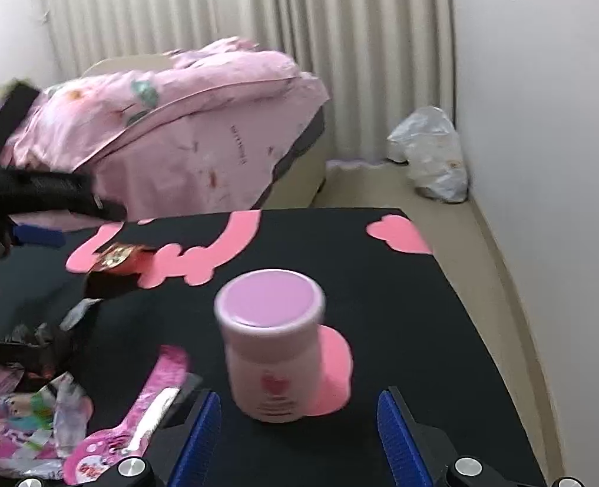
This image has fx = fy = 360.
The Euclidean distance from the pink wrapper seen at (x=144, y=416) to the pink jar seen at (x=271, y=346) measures 79mm.
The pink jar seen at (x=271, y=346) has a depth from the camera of 149mm.
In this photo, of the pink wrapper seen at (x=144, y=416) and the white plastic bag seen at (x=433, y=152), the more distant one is the white plastic bag.
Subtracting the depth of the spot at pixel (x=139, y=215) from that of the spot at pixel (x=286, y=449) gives -329mm.
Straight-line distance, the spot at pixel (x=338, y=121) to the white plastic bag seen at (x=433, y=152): 710mm.
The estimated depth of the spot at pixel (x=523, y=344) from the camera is 811mm.
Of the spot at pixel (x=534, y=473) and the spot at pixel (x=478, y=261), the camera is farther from the spot at pixel (x=478, y=261).
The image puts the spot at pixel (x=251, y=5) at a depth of 1814mm.
